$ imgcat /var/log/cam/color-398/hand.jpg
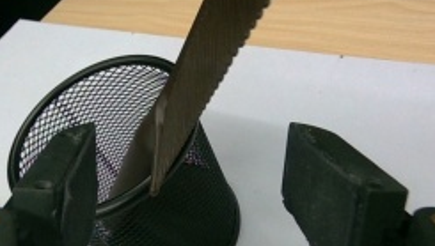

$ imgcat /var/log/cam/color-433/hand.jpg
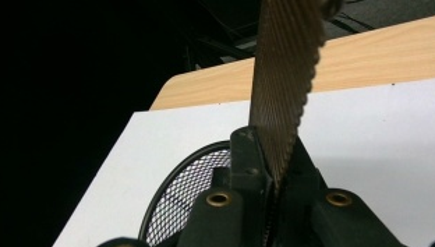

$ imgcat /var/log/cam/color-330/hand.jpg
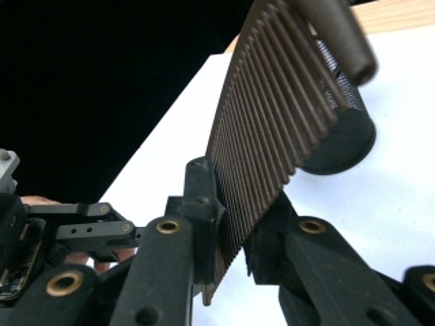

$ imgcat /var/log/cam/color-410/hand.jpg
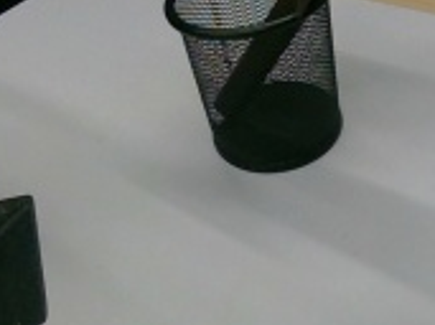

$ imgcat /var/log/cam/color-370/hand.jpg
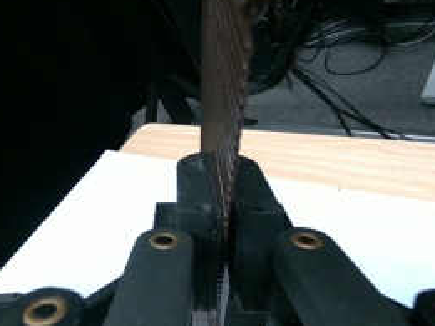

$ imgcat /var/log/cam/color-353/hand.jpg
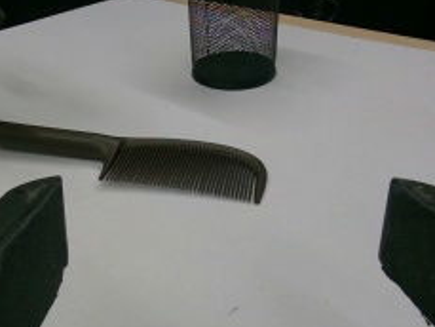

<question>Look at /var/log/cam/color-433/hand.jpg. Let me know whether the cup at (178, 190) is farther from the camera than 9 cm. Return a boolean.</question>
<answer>True</answer>
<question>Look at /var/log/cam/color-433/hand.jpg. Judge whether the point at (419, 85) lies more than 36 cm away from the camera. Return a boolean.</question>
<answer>False</answer>
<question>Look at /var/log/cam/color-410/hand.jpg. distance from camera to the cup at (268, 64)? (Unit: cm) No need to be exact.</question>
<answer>Approx. 28 cm</answer>
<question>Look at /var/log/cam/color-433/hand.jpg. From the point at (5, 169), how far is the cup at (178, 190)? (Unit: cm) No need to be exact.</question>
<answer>Approx. 101 cm</answer>
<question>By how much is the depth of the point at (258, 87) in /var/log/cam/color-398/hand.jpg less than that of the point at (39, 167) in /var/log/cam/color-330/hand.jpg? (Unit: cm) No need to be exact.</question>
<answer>75 cm</answer>
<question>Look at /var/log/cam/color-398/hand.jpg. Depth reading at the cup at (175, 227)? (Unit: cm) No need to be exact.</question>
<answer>Approx. 17 cm</answer>
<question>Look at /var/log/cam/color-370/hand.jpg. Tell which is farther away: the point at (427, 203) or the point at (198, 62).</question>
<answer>The point at (198, 62)</answer>
